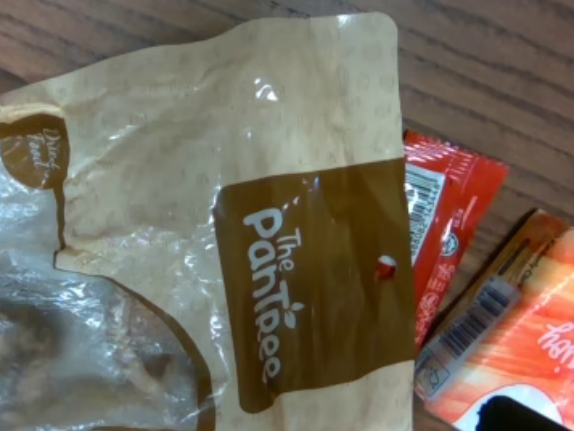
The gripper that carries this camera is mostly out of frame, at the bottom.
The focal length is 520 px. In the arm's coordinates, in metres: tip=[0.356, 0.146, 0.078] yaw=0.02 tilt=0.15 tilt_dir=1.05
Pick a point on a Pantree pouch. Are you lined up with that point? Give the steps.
Pantree pouch: pixel (200, 264)
Spot straight below the gripper: (213, 292)
Offset right in the image ≈ -0.004 m
Offset up in the image ≈ 0.008 m
Image right, in the arm's axes = (cos(yaw), sin(yaw)) = (cos(0.02), sin(0.02)) = (1.000, 0.020)
Image up, in the arm's axes = (-sin(yaw), cos(yaw)) = (-0.020, 1.000)
Move = offset right · image right + offset up · image up = -0.004 · (1.000, 0.020) + 0.008 · (-0.020, 1.000) = (-0.004, 0.008) m
Goal = tip + move = (0.356, 0.146) + (-0.004, 0.008) = (0.352, 0.154) m
Length of the move = √((-0.004)² + 0.008²) = 0.009 m
Lined up (within 0.02 m)? 0.009 < 0.02, so yes
